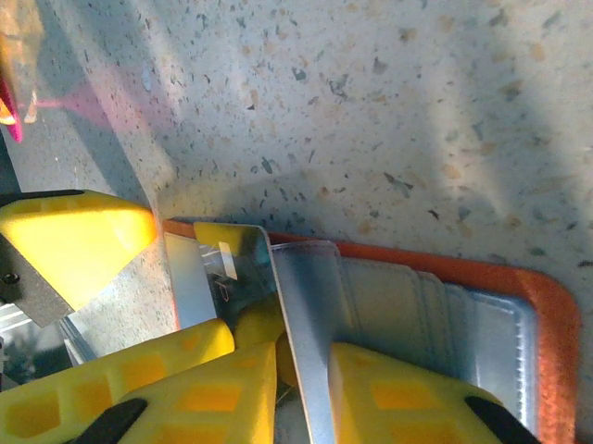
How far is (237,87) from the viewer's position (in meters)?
0.10

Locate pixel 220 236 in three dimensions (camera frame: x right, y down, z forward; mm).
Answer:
(-27, 4, 124)

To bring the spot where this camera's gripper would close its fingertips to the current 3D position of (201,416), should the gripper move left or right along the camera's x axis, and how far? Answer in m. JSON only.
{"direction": "left", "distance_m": 0.017}

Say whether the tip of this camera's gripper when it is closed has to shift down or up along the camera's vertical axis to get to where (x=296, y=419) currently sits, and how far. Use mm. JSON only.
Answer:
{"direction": "down", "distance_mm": 24}

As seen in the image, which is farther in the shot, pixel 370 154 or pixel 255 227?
pixel 255 227

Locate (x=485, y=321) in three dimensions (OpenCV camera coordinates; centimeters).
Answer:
(3.5, 1.8, 6.6)

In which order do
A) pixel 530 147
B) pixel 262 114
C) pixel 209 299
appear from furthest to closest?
pixel 209 299 > pixel 262 114 > pixel 530 147

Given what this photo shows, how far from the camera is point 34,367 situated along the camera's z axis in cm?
60.1

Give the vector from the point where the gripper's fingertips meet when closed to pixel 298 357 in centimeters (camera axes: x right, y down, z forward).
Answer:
(-0.1, 0.1, 0.5)

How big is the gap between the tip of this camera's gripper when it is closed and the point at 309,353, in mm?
4

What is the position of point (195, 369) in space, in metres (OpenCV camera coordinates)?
(-0.021, 0.030, 0.075)

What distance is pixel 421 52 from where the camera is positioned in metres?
0.06

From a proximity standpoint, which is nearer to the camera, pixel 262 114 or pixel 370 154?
pixel 370 154

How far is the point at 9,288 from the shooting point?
0.15 metres

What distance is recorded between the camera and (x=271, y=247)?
100 millimetres

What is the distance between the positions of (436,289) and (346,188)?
0.095ft

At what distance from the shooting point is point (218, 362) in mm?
78

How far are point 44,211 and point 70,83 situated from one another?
9.5 centimetres

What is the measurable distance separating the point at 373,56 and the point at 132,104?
12.0 cm

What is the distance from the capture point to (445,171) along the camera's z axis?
65 millimetres

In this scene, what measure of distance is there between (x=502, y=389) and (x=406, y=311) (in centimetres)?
2.2

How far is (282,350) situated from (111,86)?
0.14m

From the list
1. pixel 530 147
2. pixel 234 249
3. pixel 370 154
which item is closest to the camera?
pixel 530 147

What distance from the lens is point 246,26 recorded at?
0.09m

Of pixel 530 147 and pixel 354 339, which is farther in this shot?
pixel 354 339

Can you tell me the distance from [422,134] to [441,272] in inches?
1.05

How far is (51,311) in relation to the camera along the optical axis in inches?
6.63
